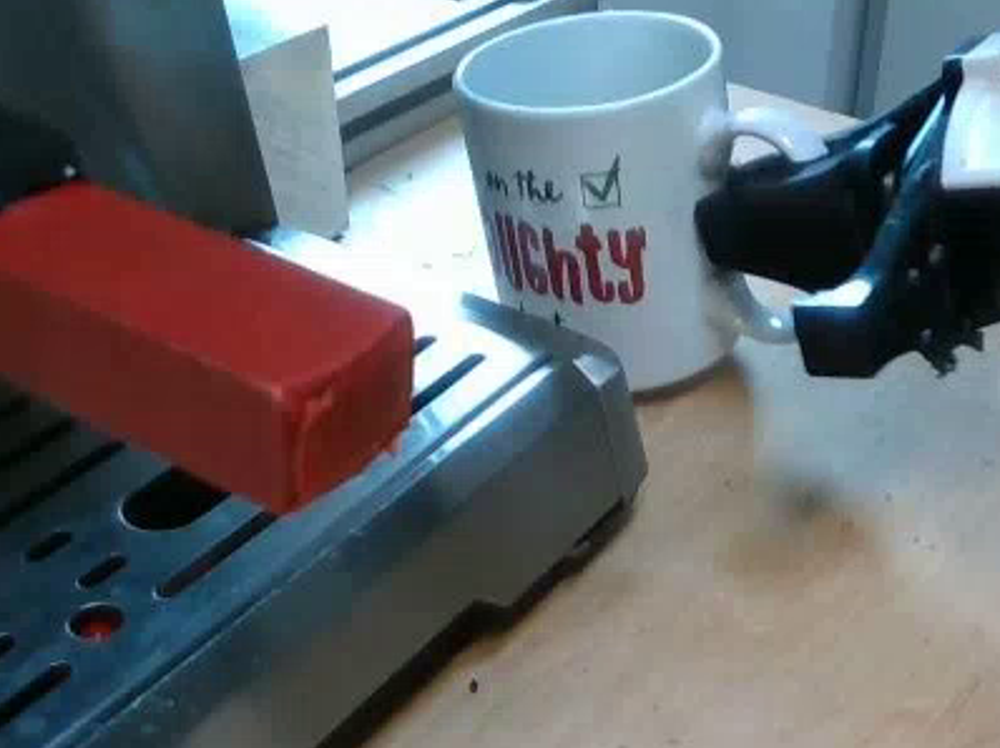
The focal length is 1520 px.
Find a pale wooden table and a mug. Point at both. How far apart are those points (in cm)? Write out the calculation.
Pale wooden table: at (875, 721), depth ~ 38.1 cm
Mug: at (601, 192), depth ~ 43.6 cm
Offset across the image ~ 16.2 cm
Depth offset = 43.6 - 38.1 = 5.5 cm
Distance = sqrt(offset across the image**2 + depth offset**2) = sqrt(16.2**2 + 5.5**2) = 17.1 cm
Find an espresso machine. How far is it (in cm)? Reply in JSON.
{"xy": [46, 18], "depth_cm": 35.5}
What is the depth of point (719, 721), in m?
0.38
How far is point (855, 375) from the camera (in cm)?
36.8
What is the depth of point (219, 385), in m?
0.14
